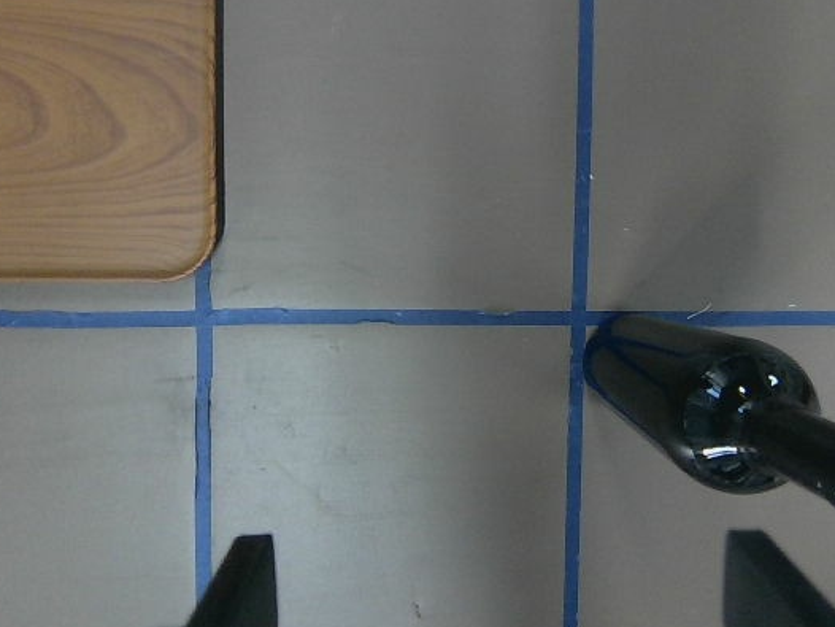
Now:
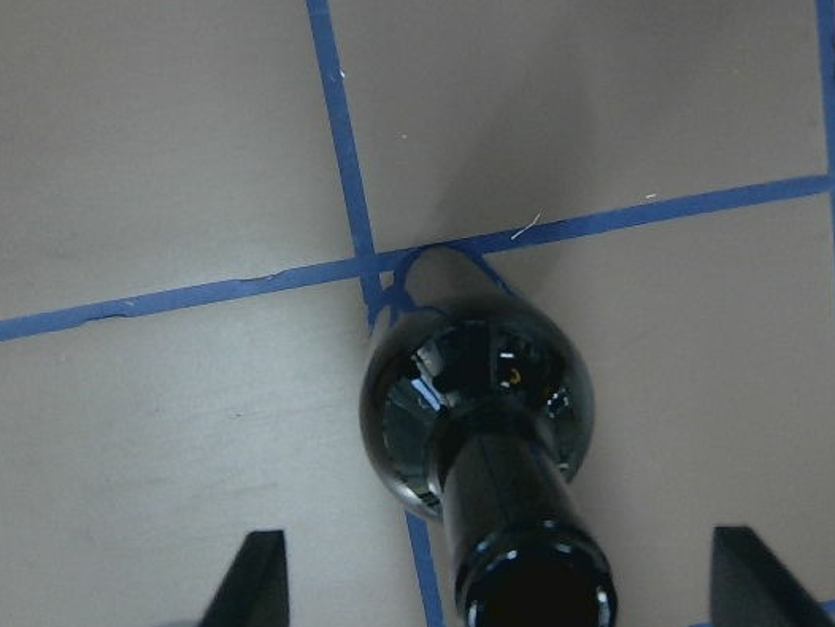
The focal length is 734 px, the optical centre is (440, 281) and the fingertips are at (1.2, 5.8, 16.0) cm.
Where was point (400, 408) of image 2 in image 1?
[697, 406]
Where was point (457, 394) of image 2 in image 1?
[745, 397]
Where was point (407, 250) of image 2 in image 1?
[609, 312]
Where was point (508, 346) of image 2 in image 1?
[770, 370]
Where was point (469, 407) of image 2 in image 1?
[757, 404]
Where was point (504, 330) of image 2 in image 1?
[764, 359]
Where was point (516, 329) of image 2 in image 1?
[773, 358]
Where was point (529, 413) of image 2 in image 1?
[805, 406]
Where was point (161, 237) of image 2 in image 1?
[433, 269]
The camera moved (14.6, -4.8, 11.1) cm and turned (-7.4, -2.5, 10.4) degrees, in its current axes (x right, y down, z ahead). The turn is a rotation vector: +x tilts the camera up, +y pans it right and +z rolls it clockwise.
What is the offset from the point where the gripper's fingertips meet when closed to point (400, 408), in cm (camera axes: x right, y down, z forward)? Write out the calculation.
In image 1: (697, 406)
Lens distortion: small
With the camera's turn undone = (697, 406) rotated by (7.4, 2.5, -10.4) degrees = (741, 260)
Parallax in x = 741 − 400 = 341 px
Pixels from centre = 741 − 440 = 301 px
Depth = (focal length × move right − pixels from centre × move ahead) ÷ parallax = (734 × 14.6 − 301 × 11.1) ÷ 341 = (10716.4 − 3341.1) ÷ 341 = 7375.3 ÷ 341 = 21.6 cm
Right of the camera = (x − centre x) × depth ÷ focal length = (400 − 440) × 21.6 ÷ 734 = -1.2 cm
Down from the camera = (y − centre y) × depth ÷ focal length = (408 − 281) × 21.6 ÷ 734 = 3.7 cm
From the fingertips = (right, down, depth) − fingertips = (-1.2, 3.7, 21.6) − (1.2, 5.8, 16.0) = (-2.4, -2.1, 5.6) cm
Between the fingers? no
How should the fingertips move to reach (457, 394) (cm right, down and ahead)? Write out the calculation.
In image 1: (745, 397)
Lens distortion: small
With the camera's turn undone = (745, 397) rotated by (7.4, 2.5, -10.4) degrees = (788, 243)
Parallax in x = 788 − 457 = 331 px
Pixels from centre = 788 − 440 = 348 px
Depth = (focal length × move right − pixels from centre × move ahead) ÷ parallax = (734 × 14.6 − 348 × 11.1) ÷ 331 = (10716.4 − 3862.8) ÷ 331 = 6853.6 ÷ 331 = 20.7 cm
Right of the camera = (x − centre x) × depth ÷ focal length = (457 − 440) × 20.7 ÷ 734 = 0.5 cm
Down from the camera = (y − centre y) × depth ÷ focal length = (394 − 281) × 20.7 ÷ 734 = 3.2 cm
From the fingertips = (right, down, depth) − fingertips = (0.5, 3.2, 20.7) − (1.2, 5.8, 16.0) = (-0.7, -2.6, 4.7) cm
Between the fingers? no
